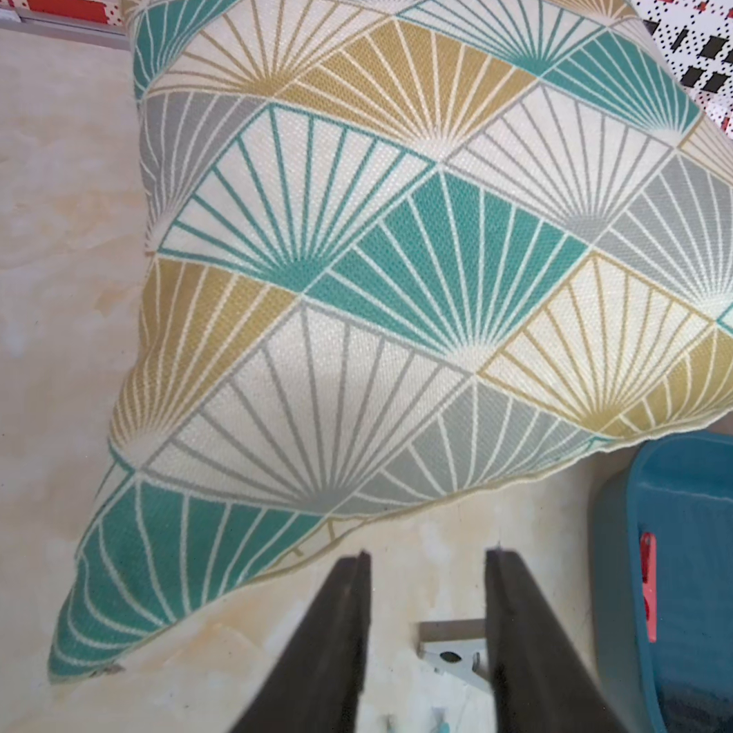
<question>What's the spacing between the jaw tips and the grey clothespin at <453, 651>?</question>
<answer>Looks like 19.7 centimetres.</answer>
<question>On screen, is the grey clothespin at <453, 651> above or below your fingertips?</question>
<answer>The grey clothespin at <453, 651> appears below the fingertips in the image.</answer>
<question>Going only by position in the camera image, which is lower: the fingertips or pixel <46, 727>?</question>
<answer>In the camera image, pixel <46, 727> appears lower than the fingertips.</answer>
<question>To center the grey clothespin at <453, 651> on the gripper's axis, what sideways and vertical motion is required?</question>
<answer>The gripper should go 1.6 centimetres to the right and 17.7 centimetres down.</answer>
